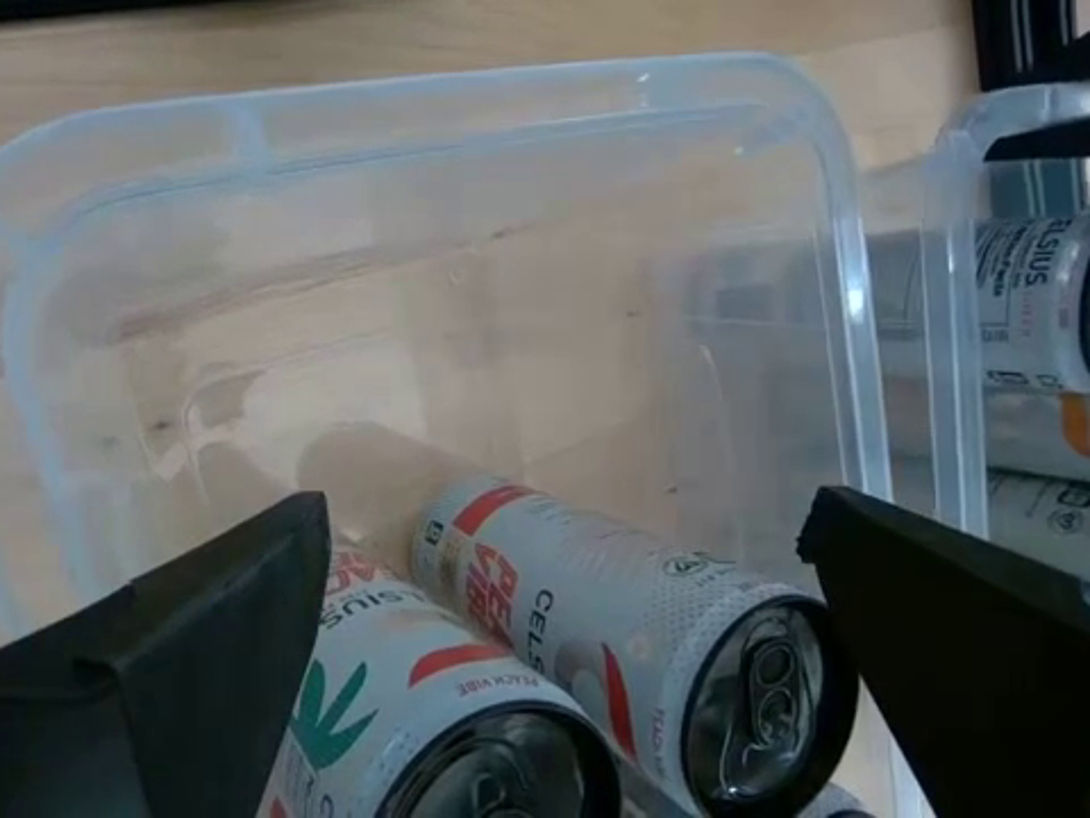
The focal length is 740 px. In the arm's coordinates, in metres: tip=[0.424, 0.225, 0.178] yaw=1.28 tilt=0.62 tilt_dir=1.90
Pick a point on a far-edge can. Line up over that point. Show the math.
Far-edge can: at (689, 648)
Spot straight below the gripper: (270, 450)
Gap right in the picture ~ 0.056 m
Gap up in the picture ~ -0.036 m
Picture right, in the arm's axes = (cos(yaw), sin(yaw)) = (cos(1.28), sin(1.28)) = (0.287, 0.958)
Picture up, in the arm's axes = (-sin(yaw), cos(yaw)) = (-0.958, 0.287)
Move = gap right * picture right + gap up * picture up = 0.056 * (0.287, 0.958) + (-0.036) * (-0.958, 0.287) = (0.051, 0.043) m
Goal = tip + move = (0.424, 0.225) + (0.051, 0.043) = (0.475, 0.268) m
Length of the move = sqrt(0.051**2 + 0.043**2) = 0.067 m
Lined up already (within 0.02 m)? 0.067 >= 0.02, so no
